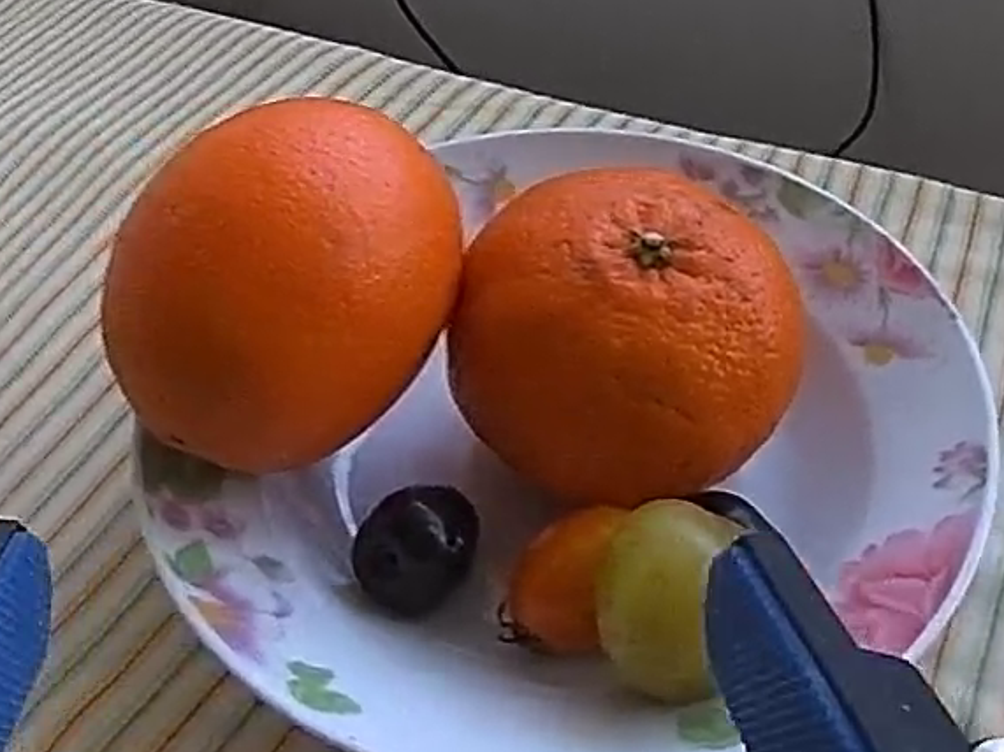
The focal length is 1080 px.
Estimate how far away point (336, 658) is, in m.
0.18
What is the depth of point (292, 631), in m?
0.19
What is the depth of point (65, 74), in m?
0.41
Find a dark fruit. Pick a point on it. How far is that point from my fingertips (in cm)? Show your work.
Where the fingertips would meet: at (378, 562), depth ~ 12.9 cm
Dark fruit: at (417, 547), depth ~ 20.0 cm
Ahead = object depth - fingertip depth = 20.0 - 12.9 = 7.1 cm
Right of the fingertips ~ 0.8 cm
Down from the fingertips ~ 1.7 cm
Straight-line distance = sqrt(ahead**2 + right**2 + down**2) = sqrt(7.1**2 + 0.8**2 + 1.7**2) = 7.3 cm
